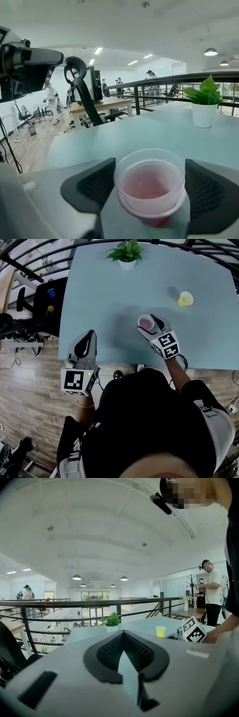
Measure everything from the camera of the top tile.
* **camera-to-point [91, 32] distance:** 2.34 m
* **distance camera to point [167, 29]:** 2.79 m
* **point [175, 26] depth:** 2.60 m
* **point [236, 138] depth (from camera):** 0.18 m
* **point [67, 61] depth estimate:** 0.59 m
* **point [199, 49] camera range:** 3.49 m
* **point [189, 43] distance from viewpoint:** 3.36 m
